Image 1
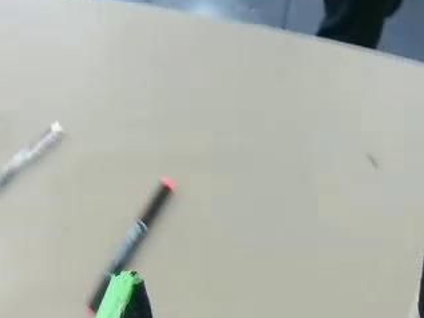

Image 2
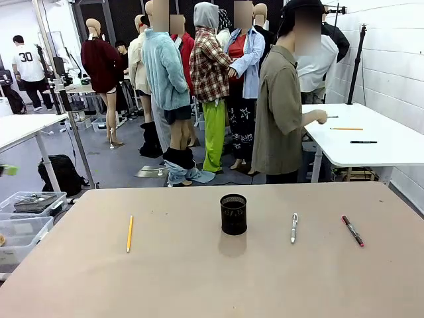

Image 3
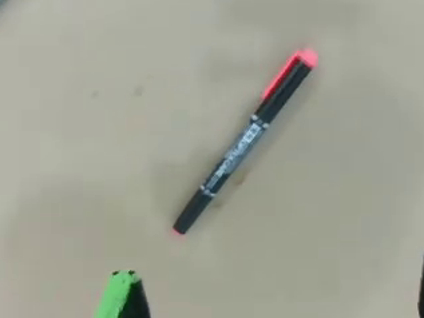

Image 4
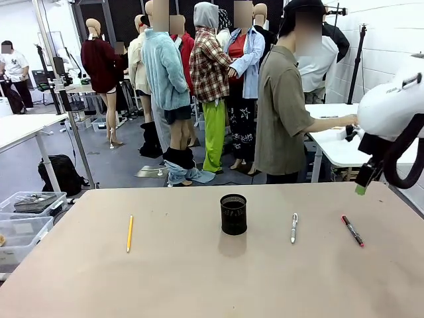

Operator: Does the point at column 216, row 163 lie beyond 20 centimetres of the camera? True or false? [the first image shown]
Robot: True.
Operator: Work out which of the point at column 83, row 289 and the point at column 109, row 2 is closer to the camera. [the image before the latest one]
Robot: The point at column 109, row 2.
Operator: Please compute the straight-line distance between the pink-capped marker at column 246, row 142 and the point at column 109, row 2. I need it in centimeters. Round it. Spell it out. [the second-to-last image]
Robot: Eleven centimetres.
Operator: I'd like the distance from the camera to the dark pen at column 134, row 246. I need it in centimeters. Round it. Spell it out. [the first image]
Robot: Forty-one centimetres.
